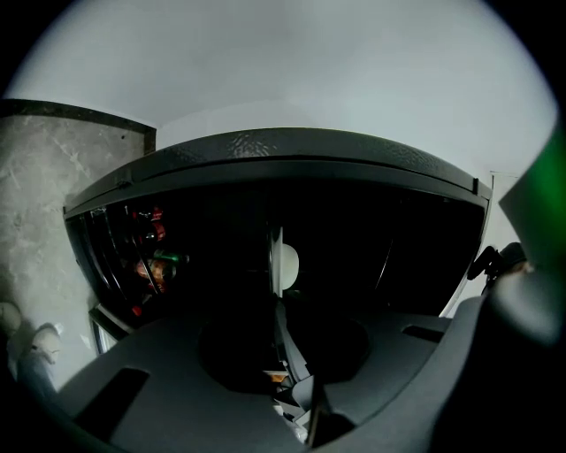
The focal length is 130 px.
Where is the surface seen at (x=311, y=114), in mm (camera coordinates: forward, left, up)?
(379, -99, 386)

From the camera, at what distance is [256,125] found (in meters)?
0.39

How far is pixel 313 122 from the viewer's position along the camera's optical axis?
38.9cm

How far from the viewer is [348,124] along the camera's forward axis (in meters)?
0.38

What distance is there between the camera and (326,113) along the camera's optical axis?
37.6 centimetres

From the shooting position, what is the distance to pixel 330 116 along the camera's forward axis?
0.38 metres

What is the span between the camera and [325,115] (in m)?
0.38

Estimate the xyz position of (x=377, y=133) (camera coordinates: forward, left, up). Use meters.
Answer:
(0.385, -0.358, 0.353)

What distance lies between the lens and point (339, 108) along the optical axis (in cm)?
36.6

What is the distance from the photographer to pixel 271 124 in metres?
0.39

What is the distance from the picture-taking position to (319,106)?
36.9 centimetres

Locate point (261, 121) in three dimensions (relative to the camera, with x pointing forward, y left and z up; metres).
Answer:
(0.388, 0.075, 0.358)
